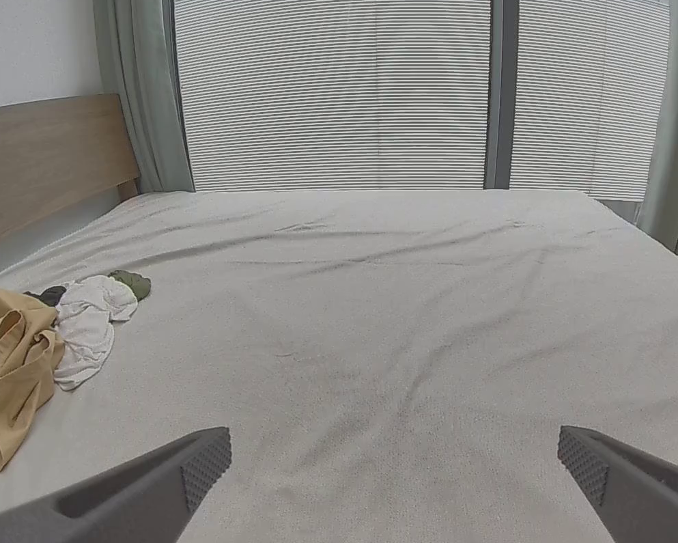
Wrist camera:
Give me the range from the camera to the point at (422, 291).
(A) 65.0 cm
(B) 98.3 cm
(A) 65.0 cm
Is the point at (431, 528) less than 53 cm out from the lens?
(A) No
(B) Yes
(B) Yes
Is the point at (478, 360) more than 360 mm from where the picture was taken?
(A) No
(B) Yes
(B) Yes
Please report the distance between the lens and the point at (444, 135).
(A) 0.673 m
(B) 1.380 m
(B) 1.380 m
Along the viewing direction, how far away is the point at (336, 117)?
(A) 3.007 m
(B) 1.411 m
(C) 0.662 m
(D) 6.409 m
(B) 1.411 m
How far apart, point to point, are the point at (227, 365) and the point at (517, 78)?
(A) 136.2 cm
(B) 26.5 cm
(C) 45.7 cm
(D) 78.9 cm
(A) 136.2 cm
